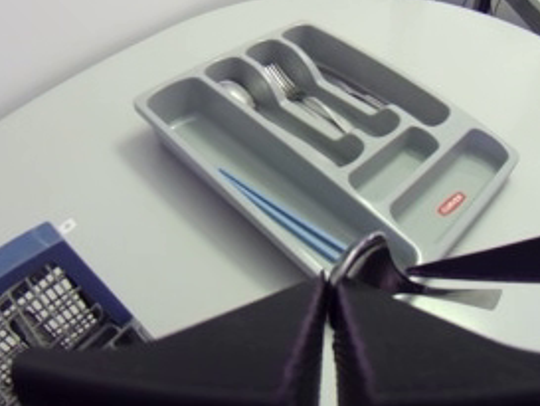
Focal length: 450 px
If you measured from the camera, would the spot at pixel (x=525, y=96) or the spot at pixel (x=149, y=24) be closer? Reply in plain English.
The spot at pixel (x=525, y=96) is in front.
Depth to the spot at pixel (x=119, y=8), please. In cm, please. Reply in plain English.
It's about 63.4 cm away.
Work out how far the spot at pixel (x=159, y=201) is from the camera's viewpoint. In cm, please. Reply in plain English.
Around 46.8 cm.
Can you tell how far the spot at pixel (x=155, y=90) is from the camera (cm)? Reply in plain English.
49.5 cm from the camera.
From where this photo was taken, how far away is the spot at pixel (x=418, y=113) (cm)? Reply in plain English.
The camera is 52.8 cm from the spot at pixel (x=418, y=113).
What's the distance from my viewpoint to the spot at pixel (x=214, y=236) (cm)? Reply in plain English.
Roughly 43.7 cm.
